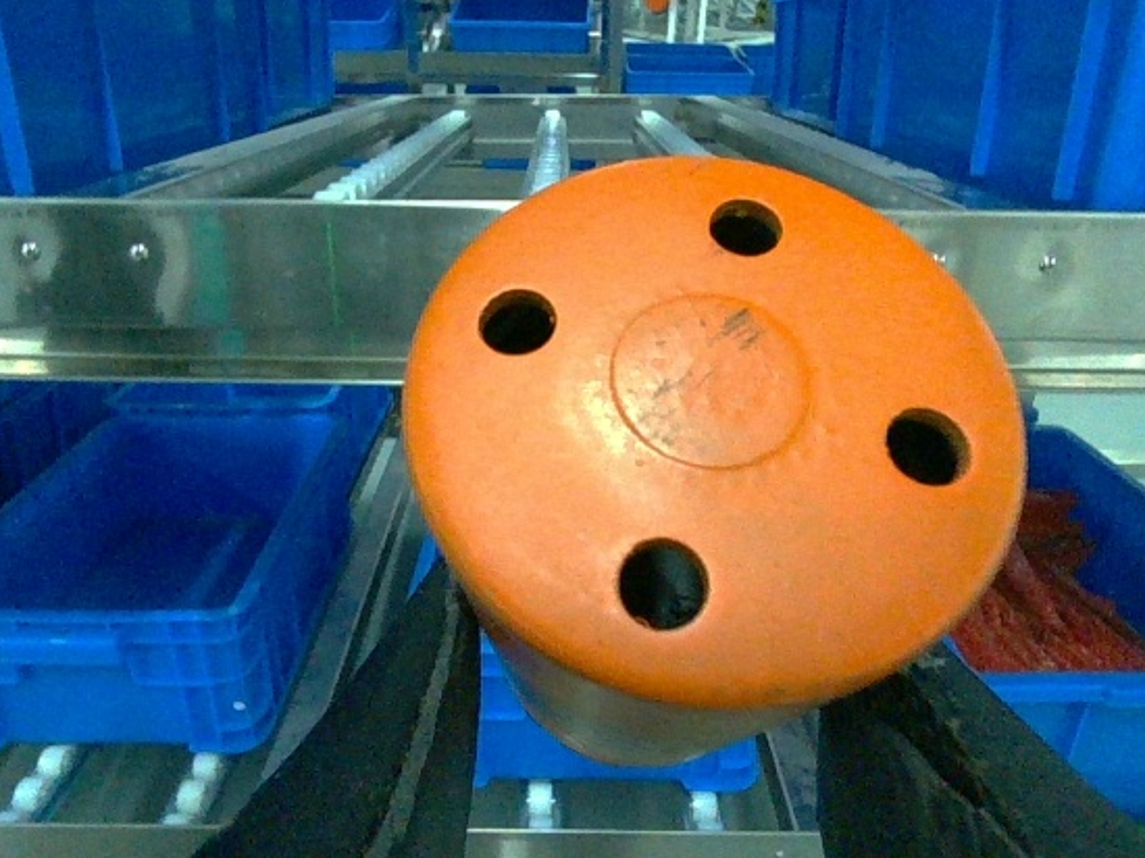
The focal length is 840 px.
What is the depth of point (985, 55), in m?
0.509
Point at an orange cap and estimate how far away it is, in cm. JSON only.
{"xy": [717, 436], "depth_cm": 6.4}
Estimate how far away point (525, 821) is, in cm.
73.1
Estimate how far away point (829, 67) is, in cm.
100.8
